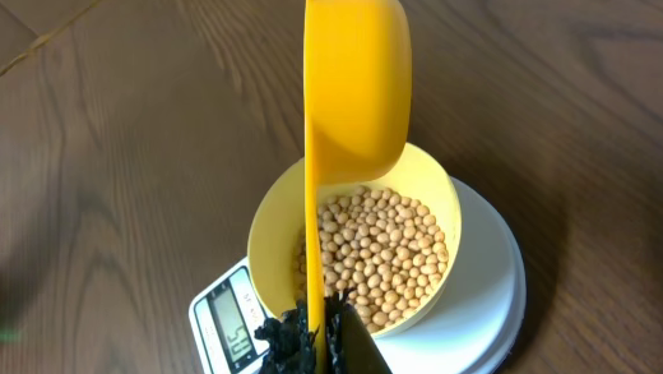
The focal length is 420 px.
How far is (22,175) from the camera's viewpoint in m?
0.540

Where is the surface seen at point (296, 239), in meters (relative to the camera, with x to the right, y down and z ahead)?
(-0.023, 0.034, 0.269)

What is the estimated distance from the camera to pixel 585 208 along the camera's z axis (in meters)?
0.266

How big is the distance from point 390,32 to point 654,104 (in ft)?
0.862

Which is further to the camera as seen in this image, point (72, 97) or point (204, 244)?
point (72, 97)

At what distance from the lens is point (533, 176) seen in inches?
11.39

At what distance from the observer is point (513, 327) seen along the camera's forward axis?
22.3 centimetres

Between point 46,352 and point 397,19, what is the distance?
0.424 meters

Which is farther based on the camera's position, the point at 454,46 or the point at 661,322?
the point at 454,46

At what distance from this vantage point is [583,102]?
305 mm

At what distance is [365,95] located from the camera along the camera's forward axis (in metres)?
0.112

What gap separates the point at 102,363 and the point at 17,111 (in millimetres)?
529

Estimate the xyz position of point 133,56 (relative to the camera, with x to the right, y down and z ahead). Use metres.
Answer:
(-0.292, -0.192, 0.595)

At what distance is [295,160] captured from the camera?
0.375 metres

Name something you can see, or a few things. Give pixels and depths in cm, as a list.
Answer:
- yellow scoop (355,83): 11.1 cm
- pale yellow-green bowl (273,248): 25.3 cm
- white scale (486,300): 22.1 cm

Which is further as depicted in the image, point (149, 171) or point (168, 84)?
point (168, 84)

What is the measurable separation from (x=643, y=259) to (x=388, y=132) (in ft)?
0.695

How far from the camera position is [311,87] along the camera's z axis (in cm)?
10.9
